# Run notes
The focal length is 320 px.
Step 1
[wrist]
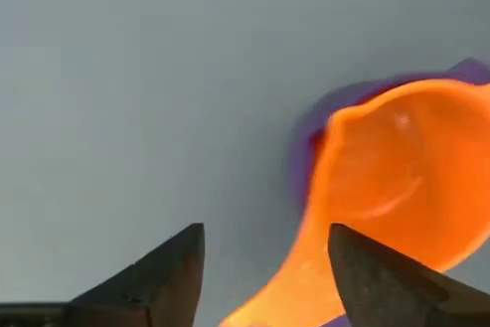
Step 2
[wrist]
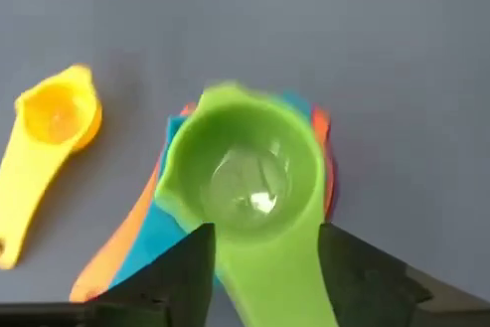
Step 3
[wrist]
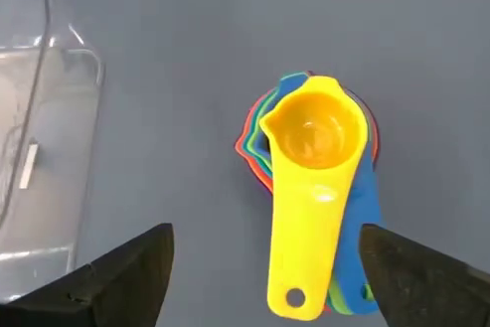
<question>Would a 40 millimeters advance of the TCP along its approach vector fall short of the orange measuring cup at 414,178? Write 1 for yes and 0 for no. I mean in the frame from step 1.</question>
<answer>1</answer>
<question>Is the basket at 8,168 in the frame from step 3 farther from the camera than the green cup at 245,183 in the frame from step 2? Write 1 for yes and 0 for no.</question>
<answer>1</answer>
